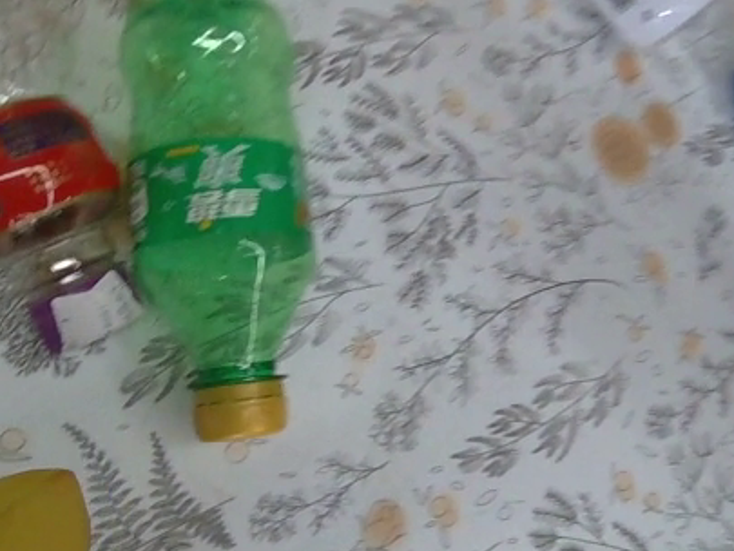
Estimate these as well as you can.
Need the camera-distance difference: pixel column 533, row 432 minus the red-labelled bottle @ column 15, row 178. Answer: 4.4 inches.
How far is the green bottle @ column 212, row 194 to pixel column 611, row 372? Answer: 8.7 inches.
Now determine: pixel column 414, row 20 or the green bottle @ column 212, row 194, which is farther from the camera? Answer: Pixel column 414, row 20.
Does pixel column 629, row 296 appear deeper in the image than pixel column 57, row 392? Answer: Yes.
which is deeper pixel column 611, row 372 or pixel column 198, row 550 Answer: Pixel column 611, row 372.
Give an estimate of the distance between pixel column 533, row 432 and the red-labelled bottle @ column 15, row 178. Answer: 9.1 inches.
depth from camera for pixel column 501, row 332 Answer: 12.7 inches.
